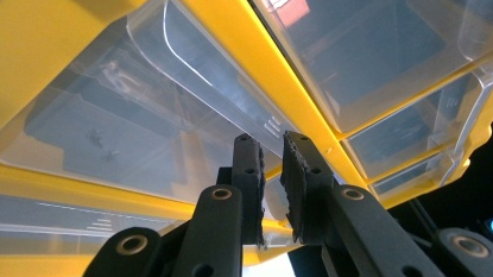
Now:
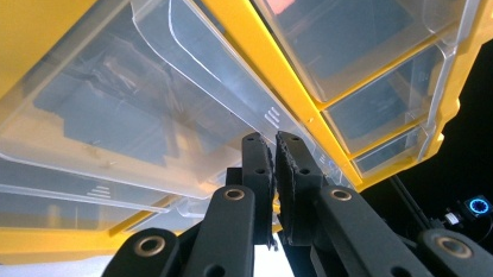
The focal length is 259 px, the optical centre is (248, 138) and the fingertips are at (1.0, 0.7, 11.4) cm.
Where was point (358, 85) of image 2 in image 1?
[382, 114]
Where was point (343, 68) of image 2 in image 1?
[367, 97]
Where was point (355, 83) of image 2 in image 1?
[379, 113]
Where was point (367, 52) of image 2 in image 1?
[395, 81]
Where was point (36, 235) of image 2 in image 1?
[36, 262]
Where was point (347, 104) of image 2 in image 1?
[369, 133]
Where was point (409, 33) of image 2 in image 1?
[442, 61]
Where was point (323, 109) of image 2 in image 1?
[343, 139]
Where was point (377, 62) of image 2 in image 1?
[405, 91]
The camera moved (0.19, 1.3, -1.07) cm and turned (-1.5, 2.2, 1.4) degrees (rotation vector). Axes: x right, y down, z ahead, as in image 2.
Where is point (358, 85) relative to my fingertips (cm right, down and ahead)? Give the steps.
Match in image 1: (382, 114)
Lens distortion: small
With the camera's turn undone = (382, 114) rotated by (1.5, -2.2, -1.4) degrees = (369, 105)
Disparity in y = 105 - 85 = 20 px
Pixels from centre = 105 - 138 = -33 px
Depth = (focal length * move down - pixels from centre * move ahead) / disparity = (259 * 1.3 - (-33) * (-1.07)) / 20 = (336.7 - 35.31) / 20 = 301.39 / 20 = 15.1 cm
Right of the camera = (x - centre x) * depth / focal length = (358 - 248) * 15.1 / 259 = 6.4 cm
Down from the camera = (y - centre y) * depth / focal length = (85 - 138) * 15.1 / 259 = -3.1 cm
From the fingertips = (right, down, depth) - fingertips = (6.4, -3.1, 15.1) - (1.0, 0.7, 11.4) = (5.4, -3.8, 3.7) cm
Between the fingers? no
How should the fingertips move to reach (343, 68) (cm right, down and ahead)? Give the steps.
Match in image 1: (367, 97)
Lens distortion: small
With the camera's turn undone = (367, 97) rotated by (1.5, -2.2, -1.4) degrees = (355, 88)
Disparity in y = 88 - 68 = 20 px
Pixels from centre = 88 - 138 = -50 px
Depth = (focal length * move down - pixels from centre * move ahead) / disparity = (259 * 1.3 - (-50) * (-1.07)) / 20 = (336.7 - 53.5) / 20 = 283.2 / 20 = 14.2 cm
Right of the camera = (x - centre x) * depth / focal length = (343 - 248) * 14.2 / 259 = 5.2 cm
Down from the camera = (y - centre y) * depth / focal length = (68 - 138) * 14.2 / 259 = -3.8 cm
From the fingertips = (right, down, depth) - fingertips = (5.2, -3.8, 14.2) - (1.0, 0.7, 11.4) = (4.2, -4.5, 2.8) cm
Between the fingers? no
